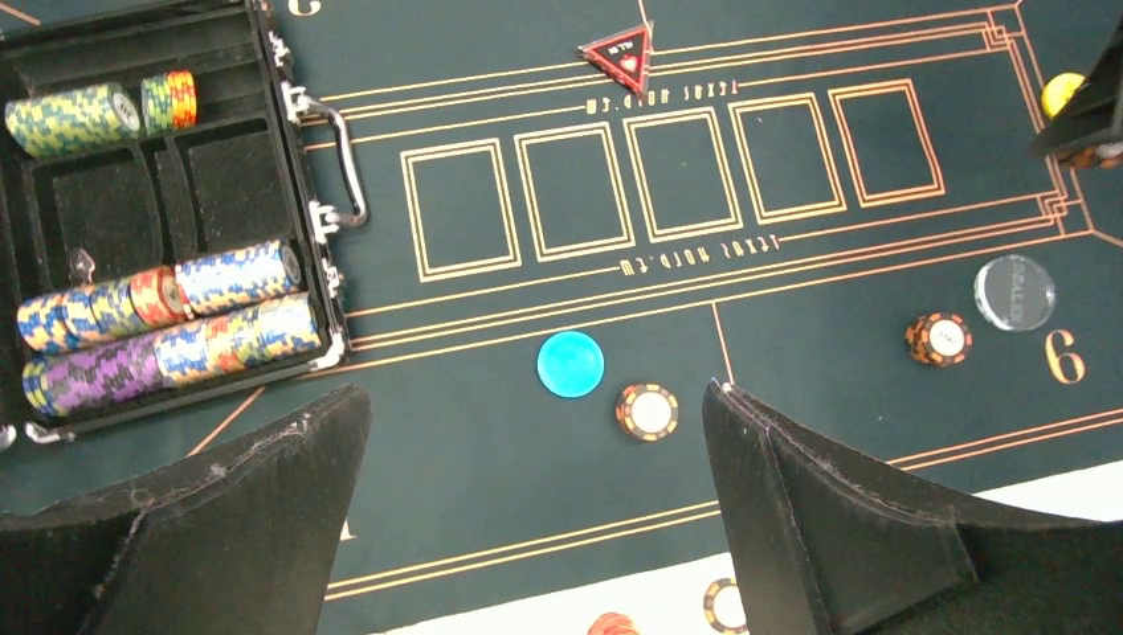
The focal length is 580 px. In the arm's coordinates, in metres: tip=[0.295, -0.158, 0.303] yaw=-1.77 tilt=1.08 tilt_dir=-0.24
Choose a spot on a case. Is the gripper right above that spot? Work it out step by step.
Case: pixel (200, 191)
Going straight down, the gripper lands at: (525, 426)
Gap right in the picture ≈ -0.250 m
Gap up in the picture ≈ 0.175 m
Picture right, in the arm's axes = (cos(yaw), sin(yaw)) = (cos(-1.77), sin(-1.77)) = (-0.198, -0.980)
Picture up, in the arm's axes = (-sin(yaw), cos(yaw)) = (0.980, -0.198)
Move = gap right * picture right + gap up * picture up = -0.250 * (-0.198, -0.980) + 0.175 * (0.980, -0.198) = (0.221, 0.210) m
Goal = tip + move = (0.295, -0.158) + (0.221, 0.210) = (0.516, 0.052) m
Length of the move = sqrt(0.221^2 + 0.210^2) = 0.305 m
Lined up (within 0.02 m)? 0.305 >= 0.02, so no
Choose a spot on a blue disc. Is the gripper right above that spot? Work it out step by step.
Blue disc: pixel (571, 357)
Going straight down, the gripper lands at: (525, 426)
Gap right in the picture ≈ 0.033 m
Gap up in the picture ≈ 0.052 m
Picture right, in the arm's axes = (cos(yaw), sin(yaw)) = (cos(-1.77), sin(-1.77)) = (-0.198, -0.980)
Picture up, in the arm's axes = (-sin(yaw), cos(yaw)) = (0.980, -0.198)
Move = gap right * picture right + gap up * picture up = 0.033 * (-0.198, -0.980) + 0.052 * (0.980, -0.198) = (0.044, -0.043) m
Goal = tip + move = (0.295, -0.158) + (0.044, -0.043) = (0.339, -0.201) m
Length of the move = sqrt(0.044^2 + (-0.043)^2) = 0.062 m
Lined up (within 0.02 m)? 0.062 >= 0.02, so no
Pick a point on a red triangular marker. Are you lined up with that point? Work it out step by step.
Red triangular marker: pixel (617, 53)
Going straight down, the gripper lands at: (525, 426)
Gap right in the picture ≈ 0.072 m
Gap up in the picture ≈ 0.308 m
Picture right, in the arm's axes = (cos(yaw), sin(yaw)) = (cos(-1.77), sin(-1.77)) = (-0.198, -0.980)
Picture up, in the arm's axes = (-sin(yaw), cos(yaw)) = (0.980, -0.198)
Move = gap right * picture right + gap up * picture up = 0.072 * (-0.198, -0.980) + 0.308 * (0.980, -0.198) = (0.288, -0.132) m
Goal = tip + move = (0.295, -0.158) + (0.288, -0.132) = (0.583, -0.290) m
Length of the move = sqrt(0.288^2 + (-0.132)^2) = 0.317 m
Lined up (within 0.02 m)? 0.317 >= 0.02, so no
